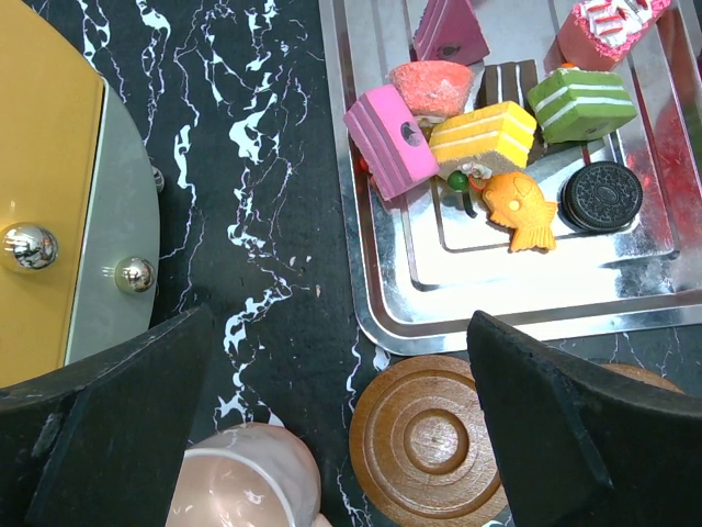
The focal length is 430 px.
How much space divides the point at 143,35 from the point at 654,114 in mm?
400

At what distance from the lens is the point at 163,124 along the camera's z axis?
0.343 meters

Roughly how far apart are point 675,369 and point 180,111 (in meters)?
0.396

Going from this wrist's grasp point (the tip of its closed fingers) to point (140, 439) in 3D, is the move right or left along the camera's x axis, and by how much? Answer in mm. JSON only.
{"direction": "left", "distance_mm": 45}

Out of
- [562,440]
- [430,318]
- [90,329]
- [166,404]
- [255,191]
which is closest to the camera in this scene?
[562,440]

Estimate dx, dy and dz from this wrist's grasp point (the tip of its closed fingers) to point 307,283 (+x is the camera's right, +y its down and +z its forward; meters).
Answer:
(-0.023, -0.007, 0.158)

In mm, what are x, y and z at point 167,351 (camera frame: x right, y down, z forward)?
(-46, 22, 113)

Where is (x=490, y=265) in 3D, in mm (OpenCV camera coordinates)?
(101, -1, 293)

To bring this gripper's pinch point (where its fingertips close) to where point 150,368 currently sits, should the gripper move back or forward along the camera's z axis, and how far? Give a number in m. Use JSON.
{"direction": "back", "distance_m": 0.046}

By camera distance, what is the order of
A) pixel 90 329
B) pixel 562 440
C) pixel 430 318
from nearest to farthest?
pixel 562 440 < pixel 90 329 < pixel 430 318

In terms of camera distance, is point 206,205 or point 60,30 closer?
point 206,205

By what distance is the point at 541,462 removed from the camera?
9.3 centimetres

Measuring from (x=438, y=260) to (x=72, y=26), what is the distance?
1.216 ft

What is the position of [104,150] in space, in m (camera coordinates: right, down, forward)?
(-0.135, -0.065, 0.241)

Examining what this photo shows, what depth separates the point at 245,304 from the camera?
310 mm

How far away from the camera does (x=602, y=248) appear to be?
285 mm

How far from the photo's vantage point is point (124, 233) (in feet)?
0.852

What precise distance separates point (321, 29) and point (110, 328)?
264 millimetres

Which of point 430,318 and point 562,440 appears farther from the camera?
point 430,318

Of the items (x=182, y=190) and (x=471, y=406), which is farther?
(x=182, y=190)

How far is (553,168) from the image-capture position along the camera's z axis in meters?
0.297

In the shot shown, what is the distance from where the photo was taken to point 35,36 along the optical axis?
0.647 ft

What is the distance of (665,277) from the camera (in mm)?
278

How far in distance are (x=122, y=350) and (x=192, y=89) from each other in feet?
0.982

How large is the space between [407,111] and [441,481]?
23.5cm

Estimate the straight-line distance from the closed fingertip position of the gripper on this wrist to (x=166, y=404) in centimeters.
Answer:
6.0

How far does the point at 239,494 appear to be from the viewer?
0.284 metres
